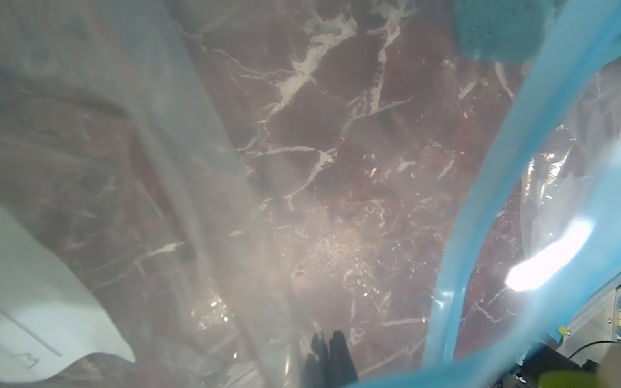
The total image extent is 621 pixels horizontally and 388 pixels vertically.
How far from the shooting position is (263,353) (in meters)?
0.27

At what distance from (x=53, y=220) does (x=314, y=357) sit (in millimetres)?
210

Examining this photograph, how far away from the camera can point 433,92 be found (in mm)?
281

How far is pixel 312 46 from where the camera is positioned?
22.9cm

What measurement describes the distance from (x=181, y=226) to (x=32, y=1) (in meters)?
0.15

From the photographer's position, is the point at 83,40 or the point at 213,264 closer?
the point at 83,40

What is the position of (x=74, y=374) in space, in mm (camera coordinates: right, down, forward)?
(-172, 124, 214)

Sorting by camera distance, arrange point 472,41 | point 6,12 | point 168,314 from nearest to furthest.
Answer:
point 6,12, point 168,314, point 472,41

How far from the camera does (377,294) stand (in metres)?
0.30

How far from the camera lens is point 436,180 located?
30.4 centimetres

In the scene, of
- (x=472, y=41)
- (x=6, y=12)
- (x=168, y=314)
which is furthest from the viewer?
(x=472, y=41)

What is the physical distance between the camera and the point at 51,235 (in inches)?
7.70

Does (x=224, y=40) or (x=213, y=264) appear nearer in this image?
(x=224, y=40)

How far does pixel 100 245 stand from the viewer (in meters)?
0.21

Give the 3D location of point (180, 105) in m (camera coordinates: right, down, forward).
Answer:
(-0.095, -0.061, 0.206)

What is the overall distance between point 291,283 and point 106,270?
0.14 m

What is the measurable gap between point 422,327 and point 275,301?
202mm

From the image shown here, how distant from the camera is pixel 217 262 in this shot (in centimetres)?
23.7

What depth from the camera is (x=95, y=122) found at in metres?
0.19

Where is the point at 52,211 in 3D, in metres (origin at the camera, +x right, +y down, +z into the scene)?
(-0.171, 0.011, 0.193)

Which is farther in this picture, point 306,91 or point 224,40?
point 306,91

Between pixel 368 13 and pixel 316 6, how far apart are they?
50 millimetres
